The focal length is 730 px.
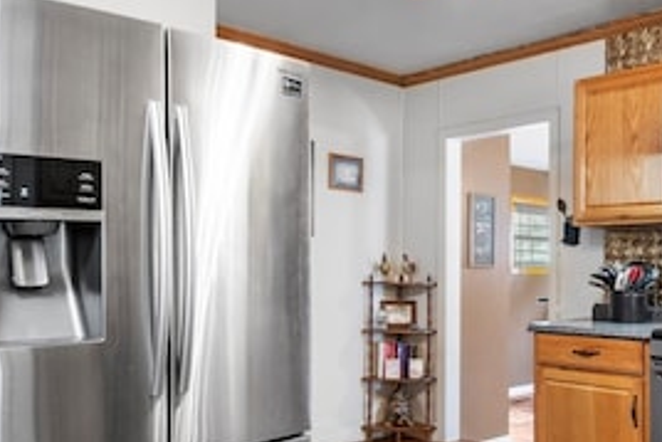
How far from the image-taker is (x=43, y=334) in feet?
6.11

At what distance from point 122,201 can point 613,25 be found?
314 centimetres

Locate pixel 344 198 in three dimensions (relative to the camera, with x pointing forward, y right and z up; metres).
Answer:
(5.08, 0.12, 0.14)

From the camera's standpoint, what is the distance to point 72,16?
74.1 inches

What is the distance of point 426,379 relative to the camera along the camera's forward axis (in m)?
4.91

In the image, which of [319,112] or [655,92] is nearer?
[655,92]

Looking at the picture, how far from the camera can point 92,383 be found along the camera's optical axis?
1.82 meters

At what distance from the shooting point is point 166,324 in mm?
1925

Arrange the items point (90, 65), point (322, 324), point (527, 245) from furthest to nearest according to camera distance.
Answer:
point (527, 245) > point (322, 324) > point (90, 65)

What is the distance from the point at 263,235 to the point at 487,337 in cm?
349

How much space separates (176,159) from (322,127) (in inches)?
121

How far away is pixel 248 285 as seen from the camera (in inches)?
81.8

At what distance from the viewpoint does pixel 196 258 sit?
1993 mm

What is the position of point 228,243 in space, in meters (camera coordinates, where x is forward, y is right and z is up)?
(2.05, -0.27, -0.07)

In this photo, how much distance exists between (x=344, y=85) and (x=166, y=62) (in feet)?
10.5

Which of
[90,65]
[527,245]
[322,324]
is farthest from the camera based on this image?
[527,245]

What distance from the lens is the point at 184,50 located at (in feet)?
6.65

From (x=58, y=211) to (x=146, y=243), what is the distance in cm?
21

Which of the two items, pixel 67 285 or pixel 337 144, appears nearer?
pixel 67 285

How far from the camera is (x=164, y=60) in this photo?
6.54ft

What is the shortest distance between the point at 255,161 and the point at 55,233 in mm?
544

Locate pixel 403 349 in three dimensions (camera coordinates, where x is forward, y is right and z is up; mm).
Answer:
(4936, 516, -892)

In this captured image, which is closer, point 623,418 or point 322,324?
point 623,418
